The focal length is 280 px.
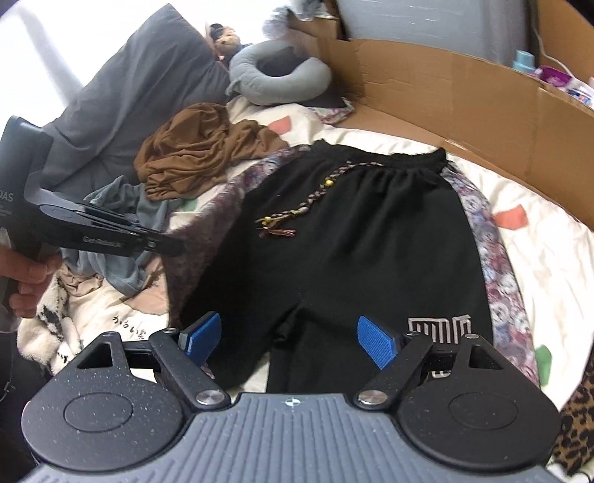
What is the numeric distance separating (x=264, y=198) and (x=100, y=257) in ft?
1.168

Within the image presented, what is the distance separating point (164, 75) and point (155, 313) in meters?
0.614

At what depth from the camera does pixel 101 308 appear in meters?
0.469

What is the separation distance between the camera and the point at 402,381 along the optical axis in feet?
0.197

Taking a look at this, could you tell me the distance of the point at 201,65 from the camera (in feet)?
2.063

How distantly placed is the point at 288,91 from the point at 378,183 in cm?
37.4

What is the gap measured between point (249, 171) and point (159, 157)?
27.4 centimetres

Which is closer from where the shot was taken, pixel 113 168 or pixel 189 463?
pixel 189 463

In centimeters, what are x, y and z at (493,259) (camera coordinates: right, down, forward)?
(27.9, 1.5, 31.8)

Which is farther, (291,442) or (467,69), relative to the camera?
(467,69)

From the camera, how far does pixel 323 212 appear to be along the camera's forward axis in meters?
0.448

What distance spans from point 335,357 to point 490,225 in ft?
0.972

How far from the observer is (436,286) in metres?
0.330

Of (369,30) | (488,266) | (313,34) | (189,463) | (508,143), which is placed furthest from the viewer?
(313,34)

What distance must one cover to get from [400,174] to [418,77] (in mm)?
266

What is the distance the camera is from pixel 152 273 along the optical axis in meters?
0.497

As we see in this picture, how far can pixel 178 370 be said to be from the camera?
2.50 inches

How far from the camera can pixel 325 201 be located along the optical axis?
45.8cm

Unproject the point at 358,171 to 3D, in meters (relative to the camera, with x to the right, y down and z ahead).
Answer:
(0.111, -0.139, 0.473)

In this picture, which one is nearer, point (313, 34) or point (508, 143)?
point (508, 143)

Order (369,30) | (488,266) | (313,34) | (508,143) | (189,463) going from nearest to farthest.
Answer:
(189,463), (488,266), (508,143), (369,30), (313,34)

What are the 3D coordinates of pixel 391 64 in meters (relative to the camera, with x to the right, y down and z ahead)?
(0.225, -0.433, 0.516)

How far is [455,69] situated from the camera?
38.0 cm
